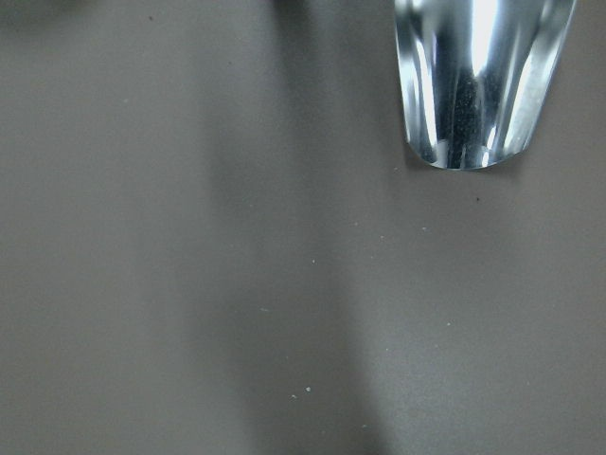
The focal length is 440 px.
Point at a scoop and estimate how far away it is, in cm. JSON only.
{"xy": [478, 59], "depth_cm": 25.6}
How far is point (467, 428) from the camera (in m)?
0.285
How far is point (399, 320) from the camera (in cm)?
28.8
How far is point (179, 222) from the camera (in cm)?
30.5
